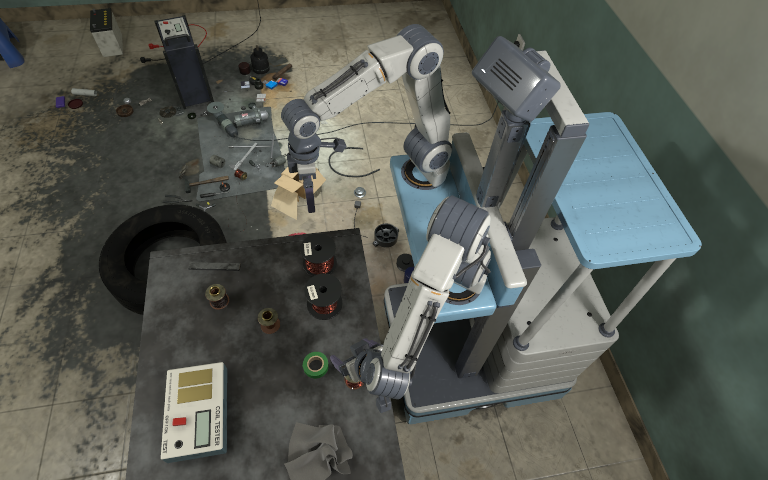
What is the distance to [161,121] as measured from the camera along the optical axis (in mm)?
2958

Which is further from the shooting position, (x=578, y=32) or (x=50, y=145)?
(x=50, y=145)

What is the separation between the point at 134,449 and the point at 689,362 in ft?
5.62

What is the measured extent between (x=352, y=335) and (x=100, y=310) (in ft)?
5.13

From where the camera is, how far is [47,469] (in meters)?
1.87

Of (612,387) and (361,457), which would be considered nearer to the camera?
(361,457)

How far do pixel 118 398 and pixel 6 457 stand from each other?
0.42 m

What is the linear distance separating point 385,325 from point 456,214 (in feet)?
5.09

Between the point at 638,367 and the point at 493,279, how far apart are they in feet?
3.69

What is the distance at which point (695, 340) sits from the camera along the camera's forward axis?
64.81 inches

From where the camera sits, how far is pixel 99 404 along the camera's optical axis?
2.02m

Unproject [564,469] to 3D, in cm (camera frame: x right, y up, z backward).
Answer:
(71.9, -91.4, -195.5)

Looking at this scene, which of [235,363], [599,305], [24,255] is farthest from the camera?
[24,255]

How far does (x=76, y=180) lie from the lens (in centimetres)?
268.2

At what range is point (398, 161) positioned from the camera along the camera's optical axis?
145.8cm

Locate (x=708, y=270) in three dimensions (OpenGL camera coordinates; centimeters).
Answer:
(102.9, -9.7, -155.6)

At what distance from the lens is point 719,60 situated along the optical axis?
56.08 inches

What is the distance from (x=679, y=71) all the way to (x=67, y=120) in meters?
3.16

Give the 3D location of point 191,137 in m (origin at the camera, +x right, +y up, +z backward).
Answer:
(-1.141, 0.608, -2.909)

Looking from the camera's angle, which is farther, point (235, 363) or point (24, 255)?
point (24, 255)

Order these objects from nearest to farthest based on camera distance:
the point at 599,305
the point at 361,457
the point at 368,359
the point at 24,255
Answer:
the point at 368,359
the point at 361,457
the point at 599,305
the point at 24,255

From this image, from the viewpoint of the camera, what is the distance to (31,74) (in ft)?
10.39

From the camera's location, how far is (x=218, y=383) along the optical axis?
1.14m
